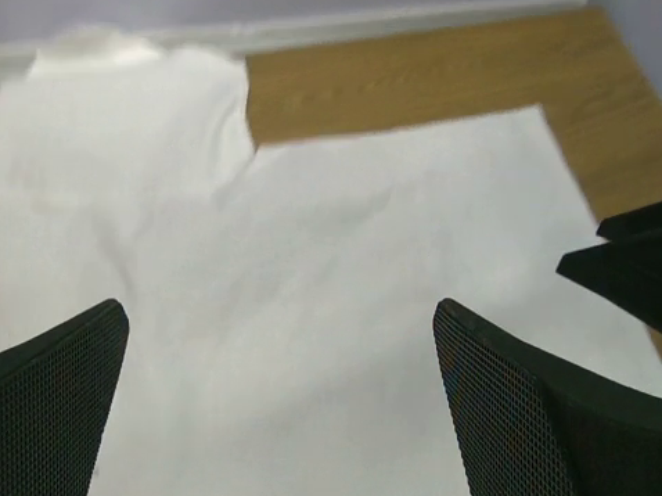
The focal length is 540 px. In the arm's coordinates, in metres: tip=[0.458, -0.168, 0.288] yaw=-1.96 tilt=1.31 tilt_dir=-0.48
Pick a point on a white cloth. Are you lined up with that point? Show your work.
White cloth: at (279, 431)
Going straight down, the gripper lands at: (177, 418)
Gap right in the picture ≈ 0.075 m
Gap up in the picture ≈ -0.007 m
Picture right, in the arm's axes = (cos(yaw), sin(yaw)) = (cos(-1.96), sin(-1.96)) = (-0.379, -0.925)
Picture up, in the arm's axes = (-sin(yaw), cos(yaw)) = (0.925, -0.379)
Move = gap right * picture right + gap up * picture up = 0.075 * (-0.379, -0.925) + (-0.007) * (0.925, -0.379) = (-0.035, -0.067) m
Goal = tip + move = (0.458, -0.168) + (-0.035, -0.067) = (0.423, -0.235) m
Distance to move = sqrt((-0.035)^2 + (-0.067)^2) = 0.076 m
Lined up (within 0.02 m)? 0.076 >= 0.02, so no
